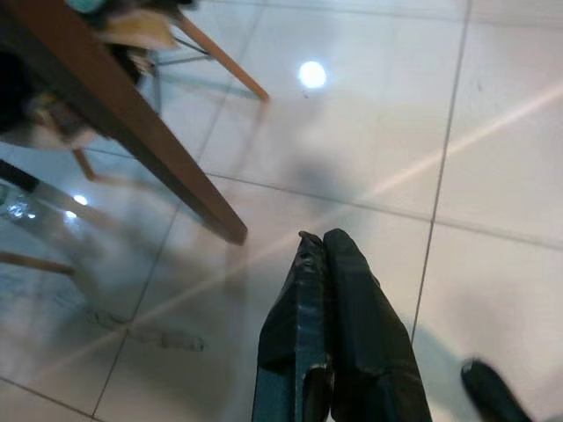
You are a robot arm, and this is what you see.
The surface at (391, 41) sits 40.0 in from the camera.
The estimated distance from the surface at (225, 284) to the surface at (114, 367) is 12.2 in.
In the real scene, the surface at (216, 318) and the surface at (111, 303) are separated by 10.4 in, point to point.
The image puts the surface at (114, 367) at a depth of 32.1 in.
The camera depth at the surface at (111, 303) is 33.8 in.
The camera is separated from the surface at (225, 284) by 33.0 in.
